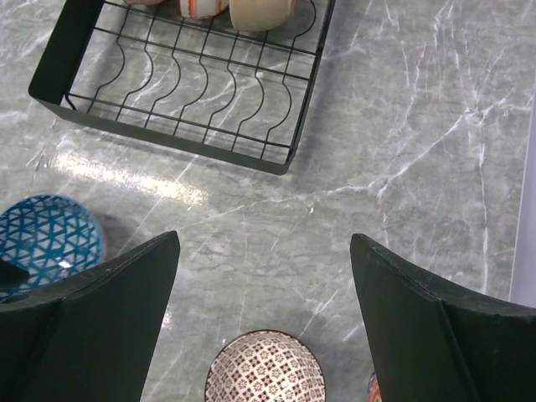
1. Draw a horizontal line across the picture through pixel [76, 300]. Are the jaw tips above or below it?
above
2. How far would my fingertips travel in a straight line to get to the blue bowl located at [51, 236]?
32.5 cm
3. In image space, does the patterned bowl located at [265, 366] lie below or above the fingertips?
below
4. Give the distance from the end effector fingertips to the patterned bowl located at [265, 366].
23.0 cm
